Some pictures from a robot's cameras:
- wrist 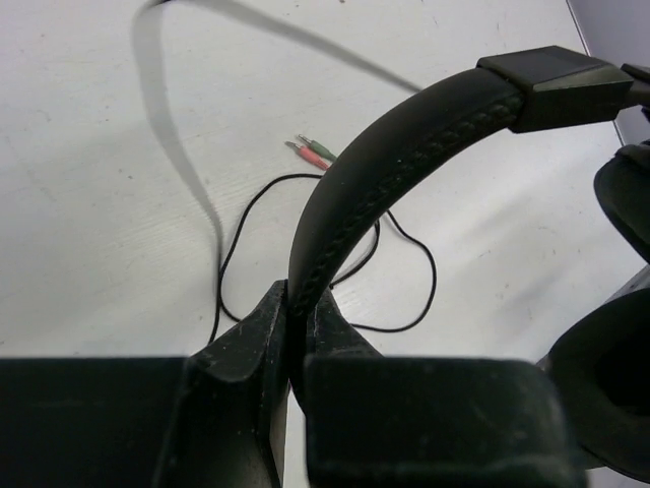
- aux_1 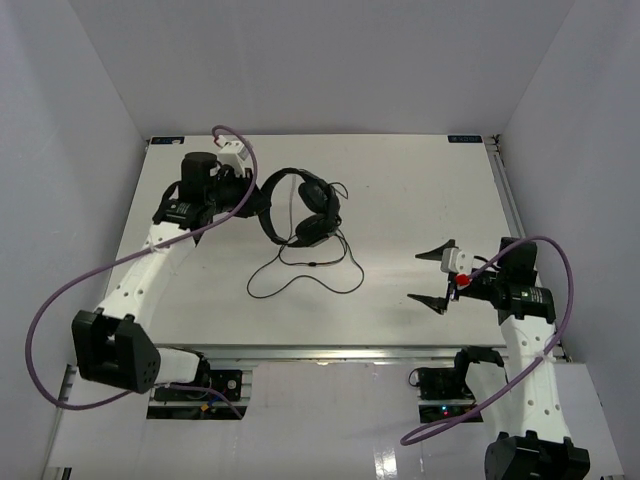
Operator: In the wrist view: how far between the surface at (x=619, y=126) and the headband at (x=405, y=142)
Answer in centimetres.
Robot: 73 cm
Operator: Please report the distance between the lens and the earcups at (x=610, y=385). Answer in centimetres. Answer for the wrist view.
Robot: 16 cm
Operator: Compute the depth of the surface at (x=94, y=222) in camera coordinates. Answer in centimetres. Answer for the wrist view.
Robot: 32 cm
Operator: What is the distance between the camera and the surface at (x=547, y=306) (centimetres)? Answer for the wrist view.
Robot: 51 cm
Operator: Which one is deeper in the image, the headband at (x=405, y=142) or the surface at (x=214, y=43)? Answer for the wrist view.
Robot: the surface at (x=214, y=43)
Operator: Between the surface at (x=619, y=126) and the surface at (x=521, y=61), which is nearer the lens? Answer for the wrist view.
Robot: the surface at (x=521, y=61)
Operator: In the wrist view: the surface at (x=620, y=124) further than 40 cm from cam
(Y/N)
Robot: Y
